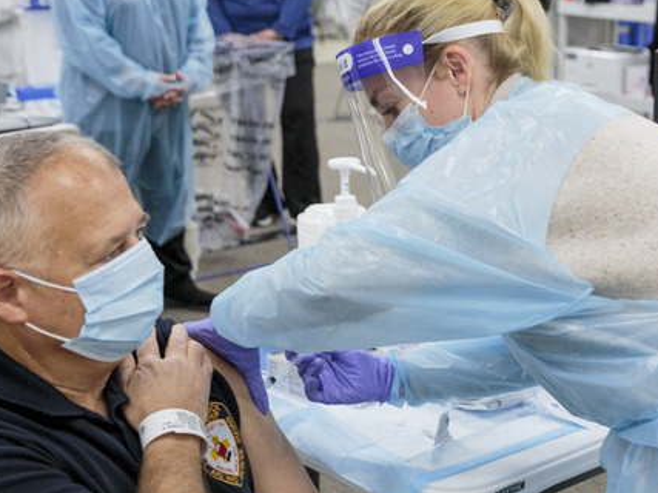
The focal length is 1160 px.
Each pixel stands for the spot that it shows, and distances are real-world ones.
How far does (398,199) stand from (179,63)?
2.73 m

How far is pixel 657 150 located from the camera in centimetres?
126

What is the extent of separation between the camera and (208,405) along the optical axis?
1.43 meters

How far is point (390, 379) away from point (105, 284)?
434mm

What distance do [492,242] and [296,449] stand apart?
500 millimetres

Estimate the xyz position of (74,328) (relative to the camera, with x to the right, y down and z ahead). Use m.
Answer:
(-0.28, 0.09, 1.30)

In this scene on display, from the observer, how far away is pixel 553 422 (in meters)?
1.56

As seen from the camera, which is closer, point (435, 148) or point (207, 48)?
point (435, 148)

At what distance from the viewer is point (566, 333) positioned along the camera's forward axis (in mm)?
1277

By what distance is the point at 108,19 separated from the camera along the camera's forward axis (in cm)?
367

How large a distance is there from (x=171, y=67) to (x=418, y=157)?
2.43m

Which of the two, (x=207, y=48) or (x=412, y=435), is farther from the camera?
(x=207, y=48)

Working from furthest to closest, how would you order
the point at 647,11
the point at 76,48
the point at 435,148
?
the point at 647,11, the point at 76,48, the point at 435,148

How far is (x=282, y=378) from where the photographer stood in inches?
67.2

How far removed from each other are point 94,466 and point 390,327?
35 cm

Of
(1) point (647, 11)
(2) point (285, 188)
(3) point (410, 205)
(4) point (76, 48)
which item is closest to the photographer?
(3) point (410, 205)

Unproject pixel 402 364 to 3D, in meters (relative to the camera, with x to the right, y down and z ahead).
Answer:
(0.10, 0.16, 1.56)

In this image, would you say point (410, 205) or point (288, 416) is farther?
point (288, 416)

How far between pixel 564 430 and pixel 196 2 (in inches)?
104

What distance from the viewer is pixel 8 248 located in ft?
4.15

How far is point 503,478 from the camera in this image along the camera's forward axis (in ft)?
4.60

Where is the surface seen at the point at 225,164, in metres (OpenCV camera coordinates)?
(-0.39, -0.31, 4.36)

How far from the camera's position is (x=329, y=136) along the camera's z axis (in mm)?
6739
